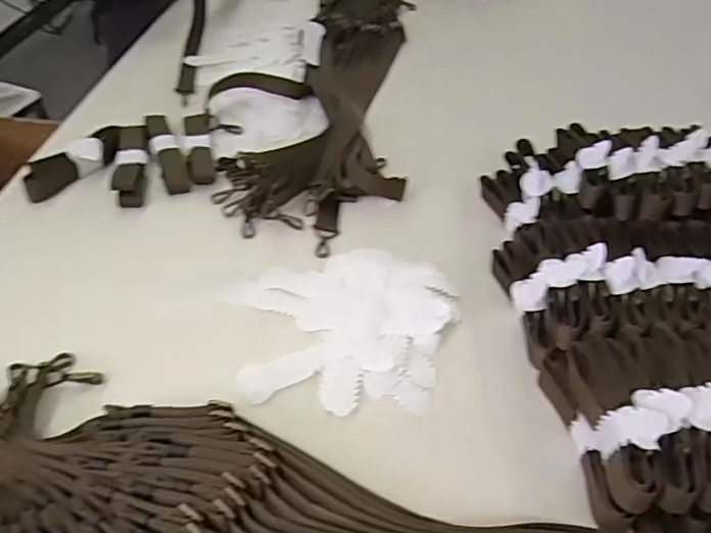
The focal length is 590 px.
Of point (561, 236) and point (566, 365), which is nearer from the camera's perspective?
point (566, 365)

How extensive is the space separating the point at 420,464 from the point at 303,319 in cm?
23.0

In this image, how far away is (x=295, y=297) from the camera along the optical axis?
0.78m

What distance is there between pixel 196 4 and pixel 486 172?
86.7cm

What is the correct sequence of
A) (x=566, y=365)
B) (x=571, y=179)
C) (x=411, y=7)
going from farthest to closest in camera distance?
(x=411, y=7), (x=571, y=179), (x=566, y=365)

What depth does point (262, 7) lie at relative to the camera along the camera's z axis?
1.53 meters

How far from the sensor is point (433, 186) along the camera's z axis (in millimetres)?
964

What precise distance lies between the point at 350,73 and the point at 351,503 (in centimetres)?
92.1

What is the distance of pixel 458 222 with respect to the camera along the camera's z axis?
2.985ft

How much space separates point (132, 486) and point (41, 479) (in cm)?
8.3

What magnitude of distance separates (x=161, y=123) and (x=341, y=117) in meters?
0.31

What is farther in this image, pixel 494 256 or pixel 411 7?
pixel 411 7

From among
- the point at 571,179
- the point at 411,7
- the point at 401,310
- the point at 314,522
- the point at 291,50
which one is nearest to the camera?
the point at 314,522

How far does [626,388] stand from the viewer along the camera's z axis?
2.022 feet

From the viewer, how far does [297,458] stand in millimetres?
582

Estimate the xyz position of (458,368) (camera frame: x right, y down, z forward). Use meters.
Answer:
(0.123, 0.122, 0.715)

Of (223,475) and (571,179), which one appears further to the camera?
(571,179)

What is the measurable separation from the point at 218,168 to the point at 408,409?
1.737 feet

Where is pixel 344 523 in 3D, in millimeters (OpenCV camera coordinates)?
(-10, 241, 557)

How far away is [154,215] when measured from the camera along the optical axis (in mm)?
891

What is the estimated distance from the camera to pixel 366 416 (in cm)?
66.7

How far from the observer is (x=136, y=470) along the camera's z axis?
561 millimetres

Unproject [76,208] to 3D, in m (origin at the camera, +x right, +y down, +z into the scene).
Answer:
(-0.414, -0.086, 0.881)
